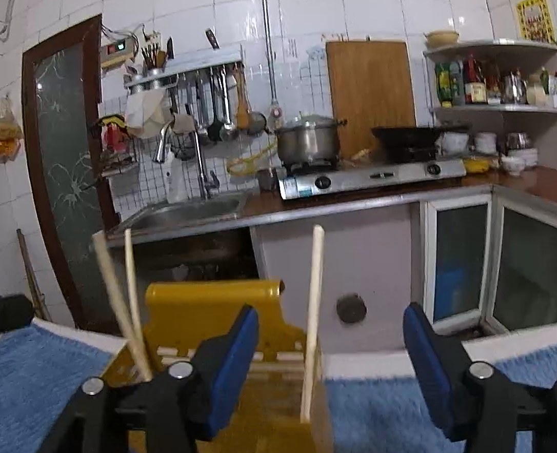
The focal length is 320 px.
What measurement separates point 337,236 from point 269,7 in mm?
1186

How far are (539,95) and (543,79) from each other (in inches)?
4.15

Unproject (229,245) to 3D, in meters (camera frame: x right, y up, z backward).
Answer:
(-0.179, -0.070, -1.143)

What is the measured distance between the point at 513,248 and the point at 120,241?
1436 mm

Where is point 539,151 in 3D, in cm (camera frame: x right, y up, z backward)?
(135.2, 40.7, -121.0)

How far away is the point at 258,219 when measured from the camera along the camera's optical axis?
1.004m

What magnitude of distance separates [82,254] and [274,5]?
1771 mm

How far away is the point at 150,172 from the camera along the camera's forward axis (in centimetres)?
153.5

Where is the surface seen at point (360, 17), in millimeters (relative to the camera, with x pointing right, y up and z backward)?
(383, 1090, -1338)

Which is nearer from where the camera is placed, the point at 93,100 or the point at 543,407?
the point at 543,407

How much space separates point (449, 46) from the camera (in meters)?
1.202

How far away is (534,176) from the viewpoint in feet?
3.356

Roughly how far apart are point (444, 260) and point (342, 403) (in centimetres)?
100.7

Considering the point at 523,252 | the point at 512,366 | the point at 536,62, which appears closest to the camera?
the point at 512,366

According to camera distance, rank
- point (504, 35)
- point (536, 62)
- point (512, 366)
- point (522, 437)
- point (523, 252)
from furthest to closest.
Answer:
point (504, 35) → point (536, 62) → point (523, 252) → point (512, 366) → point (522, 437)

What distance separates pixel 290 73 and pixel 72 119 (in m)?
1.256

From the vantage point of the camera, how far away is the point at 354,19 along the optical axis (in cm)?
134.2

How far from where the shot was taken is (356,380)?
0.303 meters

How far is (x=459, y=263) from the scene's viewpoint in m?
1.106

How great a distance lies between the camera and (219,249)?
1137mm

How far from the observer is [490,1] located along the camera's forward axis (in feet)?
4.039

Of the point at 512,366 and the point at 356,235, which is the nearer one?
the point at 512,366

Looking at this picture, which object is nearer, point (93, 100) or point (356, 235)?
point (356, 235)
